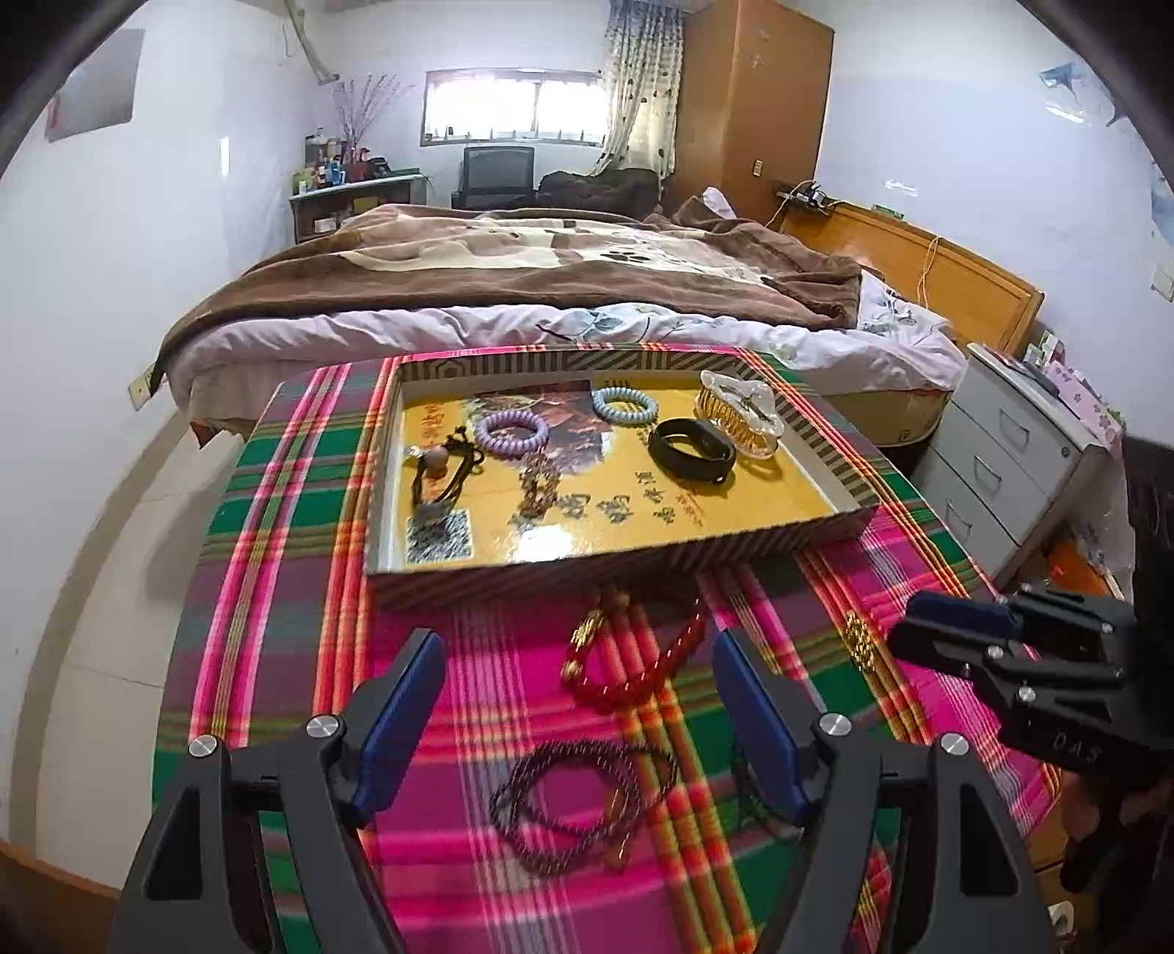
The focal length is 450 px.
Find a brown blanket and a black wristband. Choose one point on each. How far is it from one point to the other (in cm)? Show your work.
Brown blanket: at (397, 256), depth ≈ 82.6 cm
Black wristband: at (711, 465), depth ≈ 30.1 cm
Gap across the image ≈ 73.6 cm
Depth gap = 82.6 - 30.1 = 52.5 cm
Total distance = sqrt(gap across the image^2 + depth gap^2) = sqrt(73.6^2 + 52.5^2) = 90.4 cm
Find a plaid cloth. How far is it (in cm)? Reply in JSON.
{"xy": [283, 630], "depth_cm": 19.7}
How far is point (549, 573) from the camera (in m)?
0.217
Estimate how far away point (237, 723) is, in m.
0.153
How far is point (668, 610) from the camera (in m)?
0.236
